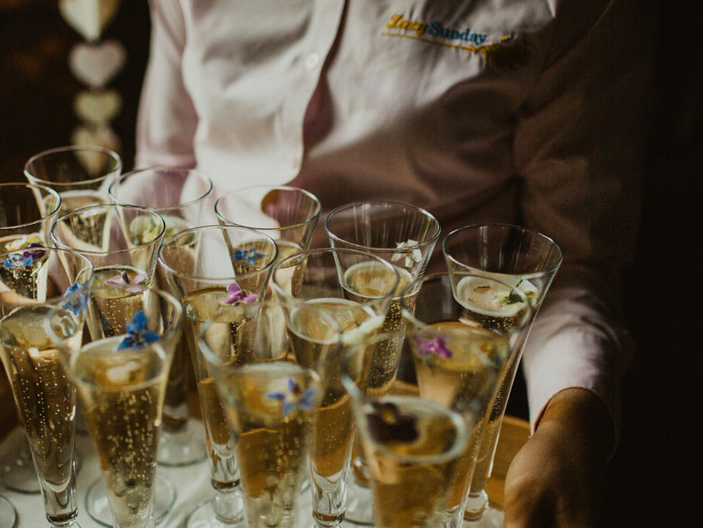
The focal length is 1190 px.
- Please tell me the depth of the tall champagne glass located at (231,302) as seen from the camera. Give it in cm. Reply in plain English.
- The camera is 65.4 cm from the tall champagne glass located at (231,302).
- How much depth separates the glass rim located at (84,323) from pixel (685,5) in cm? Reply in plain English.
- Roughly 32.4 cm.
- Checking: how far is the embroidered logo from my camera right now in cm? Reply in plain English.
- The depth is 83.4 cm.
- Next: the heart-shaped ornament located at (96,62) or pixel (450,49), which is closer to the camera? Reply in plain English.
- Pixel (450,49).
